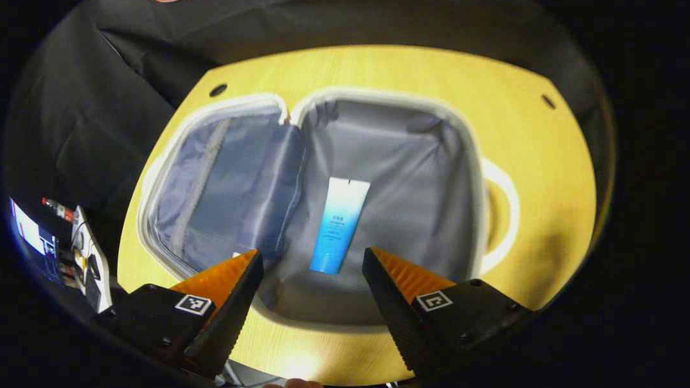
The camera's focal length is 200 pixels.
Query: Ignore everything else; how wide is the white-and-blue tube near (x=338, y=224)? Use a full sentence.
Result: The physical width of the white-and-blue tube near (x=338, y=224) comes out to 4 cm.
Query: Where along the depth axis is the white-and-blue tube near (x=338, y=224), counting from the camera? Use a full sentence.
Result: The white-and-blue tube near (x=338, y=224) has a depth from the camera of 21 cm.
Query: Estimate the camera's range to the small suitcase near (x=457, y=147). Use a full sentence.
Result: The small suitcase near (x=457, y=147) lies at roughly 19 cm from the camera.
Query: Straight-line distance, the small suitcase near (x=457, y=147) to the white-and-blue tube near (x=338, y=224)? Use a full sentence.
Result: A straight line from the small suitcase near (x=457, y=147) to the white-and-blue tube near (x=338, y=224) would be 17 cm long.
